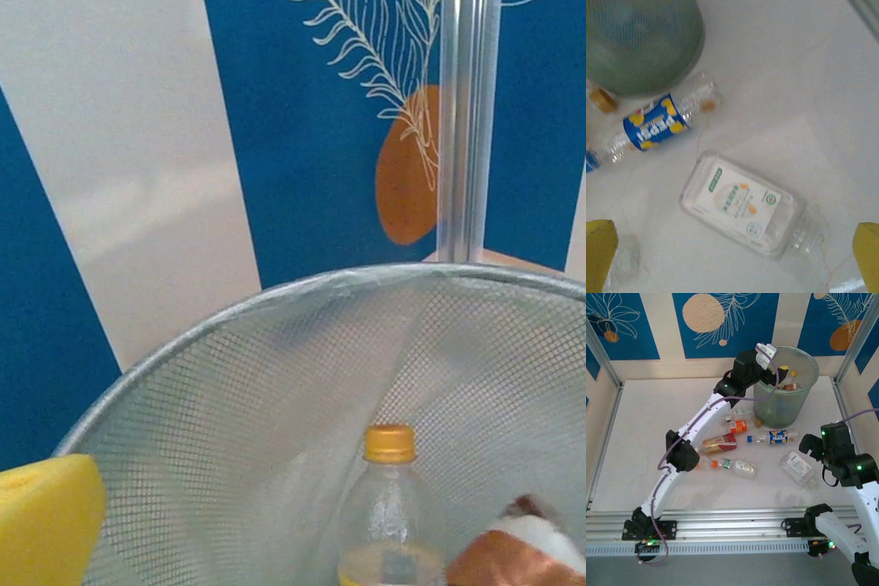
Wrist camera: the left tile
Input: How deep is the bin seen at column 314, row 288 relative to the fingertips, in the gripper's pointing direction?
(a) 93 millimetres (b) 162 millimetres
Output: (b) 162 millimetres
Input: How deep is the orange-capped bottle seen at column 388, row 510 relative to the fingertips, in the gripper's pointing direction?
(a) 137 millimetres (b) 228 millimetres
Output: (a) 137 millimetres
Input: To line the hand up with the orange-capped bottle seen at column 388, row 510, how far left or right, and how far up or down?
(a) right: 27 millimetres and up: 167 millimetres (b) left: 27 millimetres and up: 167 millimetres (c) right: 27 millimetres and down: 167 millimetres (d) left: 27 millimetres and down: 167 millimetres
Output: (c) right: 27 millimetres and down: 167 millimetres
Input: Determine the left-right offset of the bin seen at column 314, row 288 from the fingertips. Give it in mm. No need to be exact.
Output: Left: 15 millimetres.
